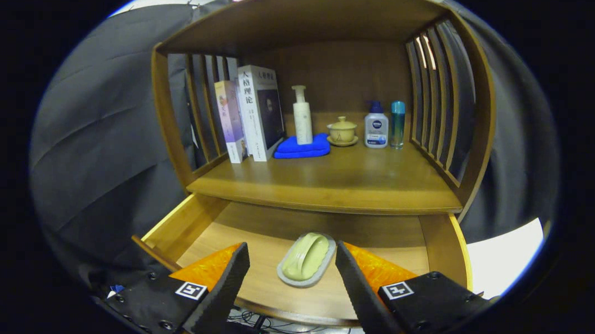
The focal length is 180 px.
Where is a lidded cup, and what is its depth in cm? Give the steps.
Position in the image: (342, 131)
Edge pixels: (328, 132), (355, 130)
Apparent size = sqrt((355 - 328)**2 + (132 - 130)**2) = 27 px
Physical size ~ 7.0 cm
Depth = focal length * physical size / apparent size = 180 * 7.0 / 27 = 46.7 cm
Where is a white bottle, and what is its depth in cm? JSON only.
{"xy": [376, 125], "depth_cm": 41.2}
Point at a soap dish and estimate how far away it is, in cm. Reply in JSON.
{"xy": [307, 259], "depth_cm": 25.7}
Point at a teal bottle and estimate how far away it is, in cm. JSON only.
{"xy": [397, 124], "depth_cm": 39.9}
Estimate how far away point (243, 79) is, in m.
0.341
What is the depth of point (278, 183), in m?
0.333
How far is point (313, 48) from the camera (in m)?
0.418
